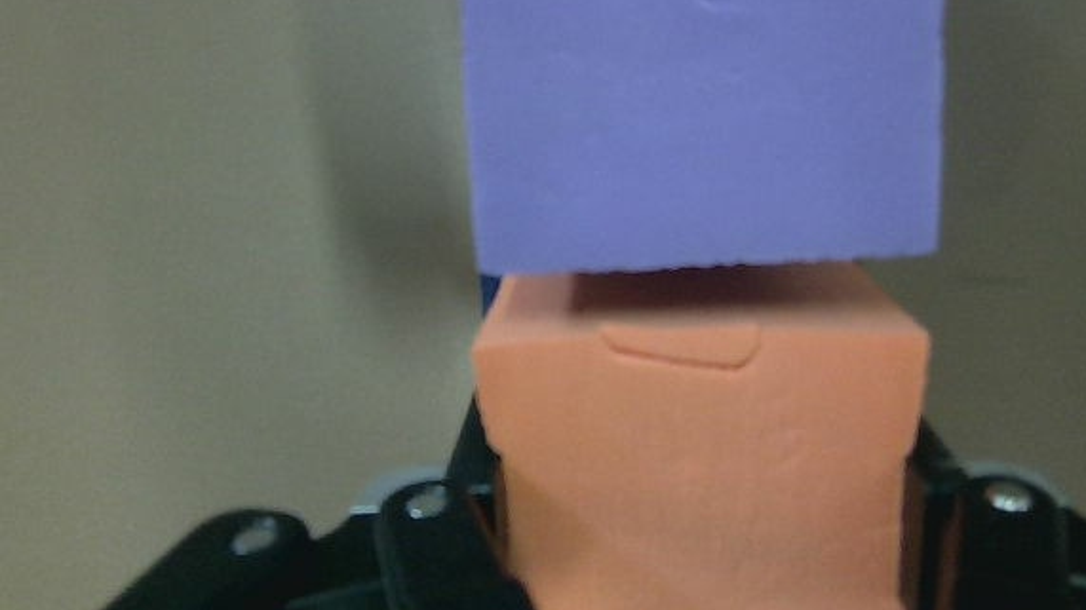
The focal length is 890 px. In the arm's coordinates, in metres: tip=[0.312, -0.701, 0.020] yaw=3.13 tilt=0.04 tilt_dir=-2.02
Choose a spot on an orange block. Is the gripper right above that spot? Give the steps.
Orange block: at (700, 449)
Where the gripper would land: (688, 414)
Gap right in the image ~ 0.000 m
Gap up in the image ~ 0.011 m (measured parallel to the ground, though from here the point appears below the landing spot)
Image right, in the arm's axes = (cos(yaw), sin(yaw)) = (cos(3.13), sin(3.13)) = (-1.000, 0.012)
Image up, in the arm's axes = (-sin(yaw), cos(yaw)) = (-0.012, -1.000)
Move = gap right * image right + gap up * image up = 0.000 * (-1.000, 0.012) + 0.011 * (-0.012, -1.000) = (0.000, -0.011) m
Target = tip + move = (0.312, -0.701) + (0.000, -0.011) = (0.312, -0.712) m
Length of the move = sqrt(0.000**2 + (-0.011)**2) = 0.011 m
Lined up (within 0.02 m)? 0.011 < 0.02, so yes
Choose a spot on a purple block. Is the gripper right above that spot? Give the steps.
Purple block: at (704, 12)
Where the gripper would land: (688, 414)
Gap right in the image ~ 0.000 m
Gap up in the image ~ 0.069 m
Image right, in the arm's axes = (cos(yaw), sin(yaw)) = (cos(3.13), sin(3.13)) = (-1.000, 0.012)
Image up, in the arm's axes = (-sin(yaw), cos(yaw)) = (-0.012, -1.000)
Move = gap right * image right + gap up * image up = 0.000 * (-1.000, 0.012) + 0.069 * (-0.012, -1.000) = (-0.001, -0.069) m
Target = tip + move = (0.312, -0.701) + (-0.001, -0.069) = (0.311, -0.770) m
Length of the move = sqrt((-0.001)**2 + (-0.069)**2) = 0.069 m
Lined up (within 0.02 m)? 0.069 >= 0.02, so no
